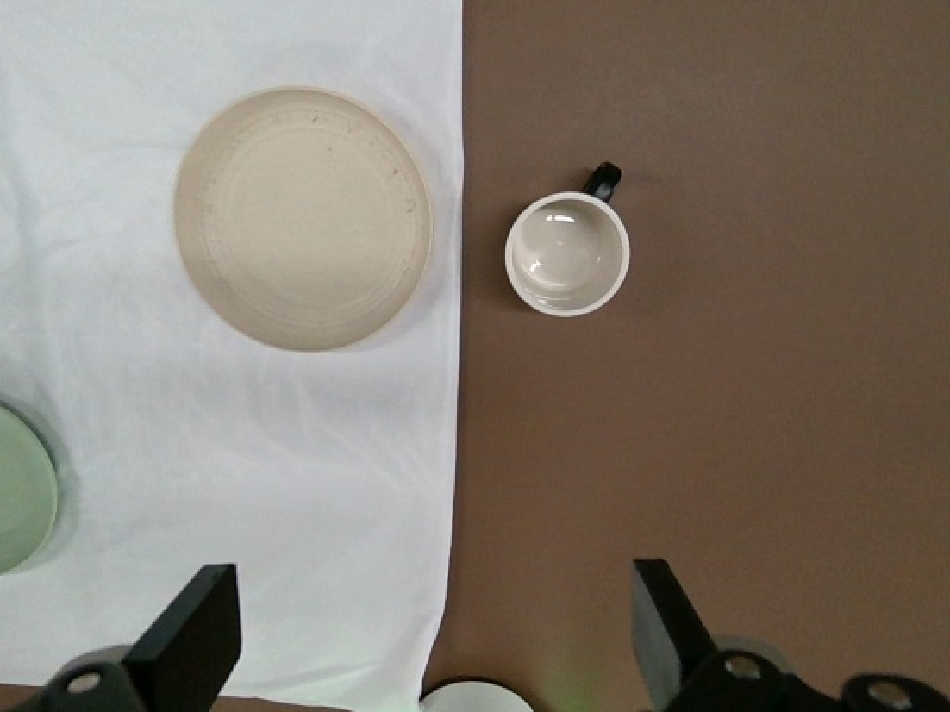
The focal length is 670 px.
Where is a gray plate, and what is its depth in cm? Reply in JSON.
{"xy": [306, 218], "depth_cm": 58.5}
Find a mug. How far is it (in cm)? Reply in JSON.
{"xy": [566, 254], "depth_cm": 58.8}
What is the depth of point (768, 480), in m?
0.63
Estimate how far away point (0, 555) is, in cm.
66.1
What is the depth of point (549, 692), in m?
0.69
